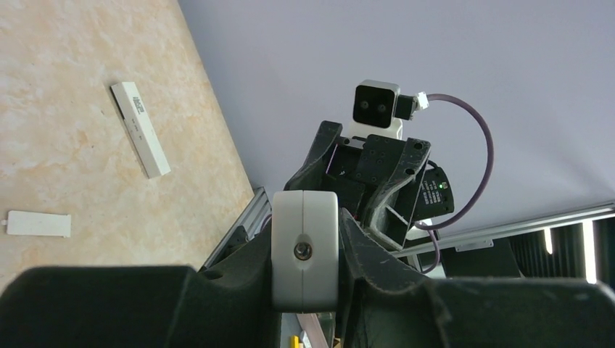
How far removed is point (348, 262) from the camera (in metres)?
0.094

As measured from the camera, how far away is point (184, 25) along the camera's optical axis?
29.15 inches

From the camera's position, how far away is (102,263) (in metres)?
0.389

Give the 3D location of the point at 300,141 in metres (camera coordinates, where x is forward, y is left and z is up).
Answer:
(0.883, 0.034, 0.091)

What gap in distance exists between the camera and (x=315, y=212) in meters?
0.092

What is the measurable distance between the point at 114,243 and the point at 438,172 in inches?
16.61

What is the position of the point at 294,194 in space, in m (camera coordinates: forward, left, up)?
(0.093, 0.006, -0.006)

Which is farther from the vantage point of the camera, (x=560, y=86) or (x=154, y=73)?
(x=560, y=86)

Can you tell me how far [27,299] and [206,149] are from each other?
27.52 inches

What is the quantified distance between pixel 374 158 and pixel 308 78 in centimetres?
57.6

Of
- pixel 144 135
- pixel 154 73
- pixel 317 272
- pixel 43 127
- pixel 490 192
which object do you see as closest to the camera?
pixel 317 272

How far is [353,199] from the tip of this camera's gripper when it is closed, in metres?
0.143

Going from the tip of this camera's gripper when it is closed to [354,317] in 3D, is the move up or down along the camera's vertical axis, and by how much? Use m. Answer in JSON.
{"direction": "down", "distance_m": 0.021}

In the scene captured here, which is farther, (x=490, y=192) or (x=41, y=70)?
(x=490, y=192)

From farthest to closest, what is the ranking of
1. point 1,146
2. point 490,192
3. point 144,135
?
point 490,192 → point 144,135 → point 1,146

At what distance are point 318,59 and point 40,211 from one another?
65.0 cm

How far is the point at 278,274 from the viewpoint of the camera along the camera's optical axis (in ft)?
0.291

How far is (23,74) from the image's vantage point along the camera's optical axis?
354mm

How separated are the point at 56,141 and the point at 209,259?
330mm

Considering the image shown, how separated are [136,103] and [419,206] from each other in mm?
438

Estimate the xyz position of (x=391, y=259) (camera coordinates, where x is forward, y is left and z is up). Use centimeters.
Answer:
(9.4, -2.4, -2.6)

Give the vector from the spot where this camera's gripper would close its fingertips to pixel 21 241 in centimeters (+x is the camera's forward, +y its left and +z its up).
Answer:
(16.2, 29.3, -4.9)

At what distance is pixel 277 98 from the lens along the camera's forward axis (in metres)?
0.847

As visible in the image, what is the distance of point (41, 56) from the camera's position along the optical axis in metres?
0.379

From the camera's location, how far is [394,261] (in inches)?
3.69

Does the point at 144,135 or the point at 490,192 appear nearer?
the point at 144,135

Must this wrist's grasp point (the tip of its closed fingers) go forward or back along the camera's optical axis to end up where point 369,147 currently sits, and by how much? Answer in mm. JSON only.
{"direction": "forward", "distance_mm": 154}
